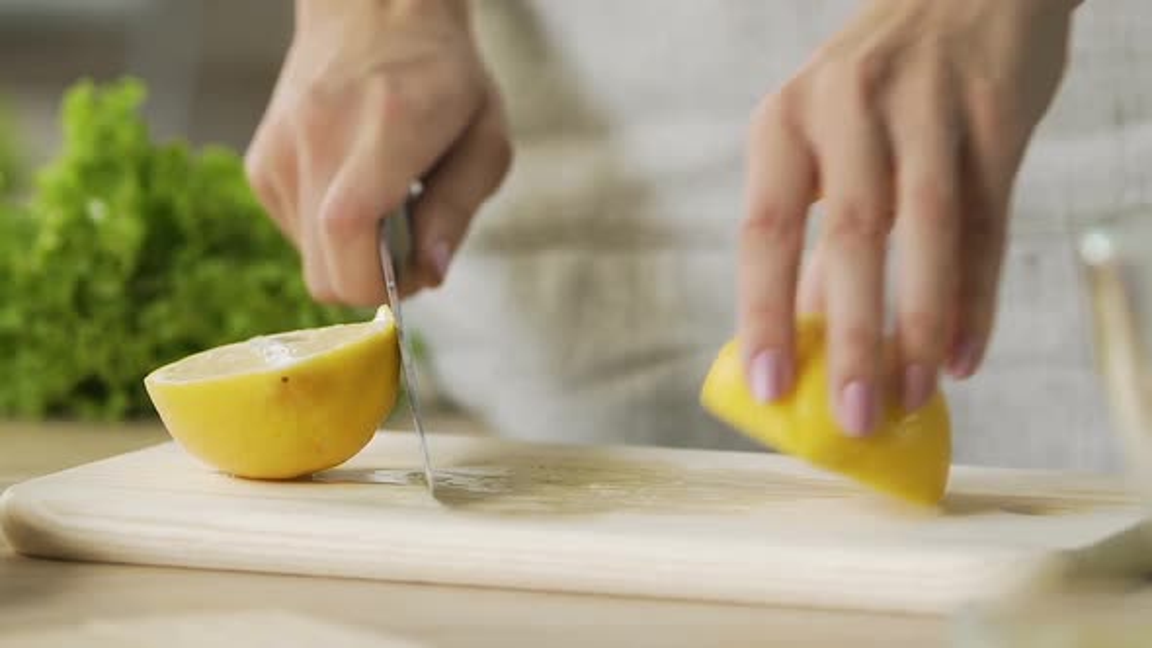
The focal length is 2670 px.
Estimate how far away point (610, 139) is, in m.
0.897
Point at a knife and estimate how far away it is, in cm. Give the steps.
Pixel: (393, 268)
Edges: (401, 205), (432, 494)
Apparent size = √((432 − 401)² + (494 − 205)²) = 291 px
Actual size ≈ 8.2 cm
Depth = focal length × actual size / apparent size = 2670 × 8.2 / 291 = 75.2 cm
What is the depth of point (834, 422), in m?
0.625
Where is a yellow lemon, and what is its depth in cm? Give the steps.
Pixel: (282, 399)
Edges: (164, 422), (399, 373)
Apparent size = √((399 − 164)² + (422 − 373)²) = 240 px
Actual size ≈ 6.0 cm
Depth = focal length × actual size / apparent size = 2670 × 6.0 / 240 = 66.8 cm
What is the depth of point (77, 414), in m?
0.929
